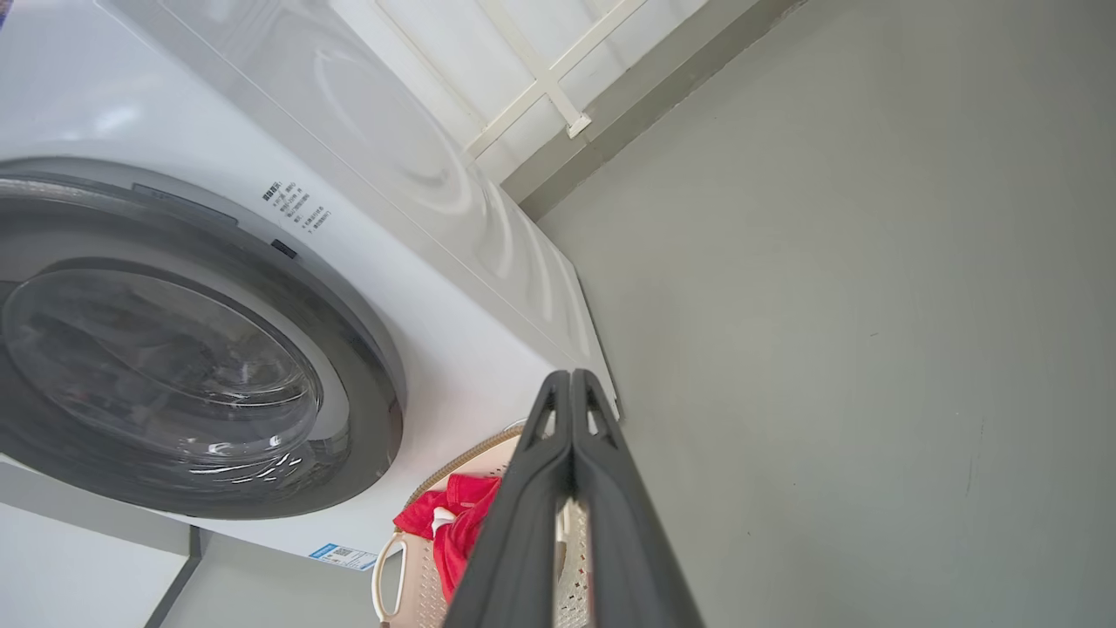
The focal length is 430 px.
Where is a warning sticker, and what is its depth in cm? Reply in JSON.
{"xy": [335, 555], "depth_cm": 77.1}
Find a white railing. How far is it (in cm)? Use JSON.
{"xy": [547, 75], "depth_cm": 116.2}
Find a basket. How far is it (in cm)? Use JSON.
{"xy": [420, 603], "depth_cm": 58.3}
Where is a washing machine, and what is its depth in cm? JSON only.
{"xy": [296, 312], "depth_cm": 39.0}
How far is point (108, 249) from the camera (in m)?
0.351
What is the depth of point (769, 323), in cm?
58.9
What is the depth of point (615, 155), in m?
1.204
